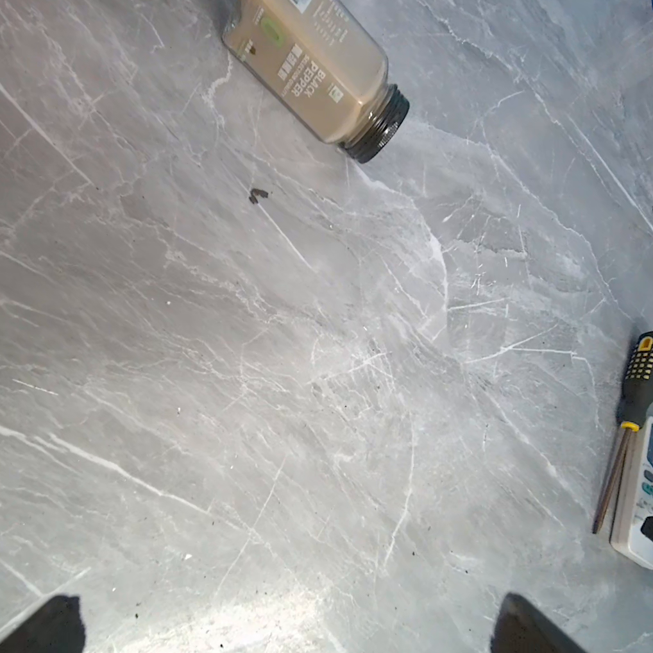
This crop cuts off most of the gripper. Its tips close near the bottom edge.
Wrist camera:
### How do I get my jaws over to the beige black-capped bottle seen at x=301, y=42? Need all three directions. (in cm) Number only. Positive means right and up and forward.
(+1.0, +13.1, +21.2)

